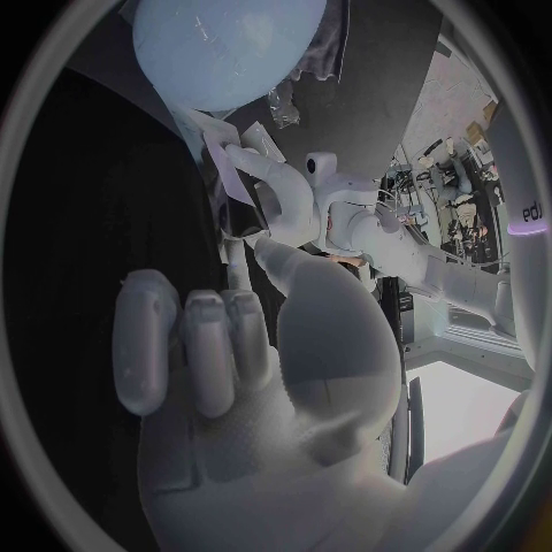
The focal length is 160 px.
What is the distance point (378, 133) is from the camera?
319 mm

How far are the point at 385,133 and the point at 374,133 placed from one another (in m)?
0.041

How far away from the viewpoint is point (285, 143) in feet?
1.193

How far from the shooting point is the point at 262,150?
0.363 metres

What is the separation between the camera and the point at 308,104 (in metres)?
0.260

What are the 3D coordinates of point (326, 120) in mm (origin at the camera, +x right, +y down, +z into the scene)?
(135, -311, 299)

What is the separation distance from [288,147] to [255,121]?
12.1 cm

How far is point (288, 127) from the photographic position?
1.039ft

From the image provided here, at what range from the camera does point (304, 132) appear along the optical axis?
1.104 feet

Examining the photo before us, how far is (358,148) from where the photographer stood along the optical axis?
38.6cm

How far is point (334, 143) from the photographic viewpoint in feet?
1.213

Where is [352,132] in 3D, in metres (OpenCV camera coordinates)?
(0.227, -0.322, 0.331)

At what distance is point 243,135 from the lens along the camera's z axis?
0.320 metres

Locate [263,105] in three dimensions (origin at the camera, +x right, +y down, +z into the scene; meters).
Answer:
(-0.017, -0.296, 0.258)
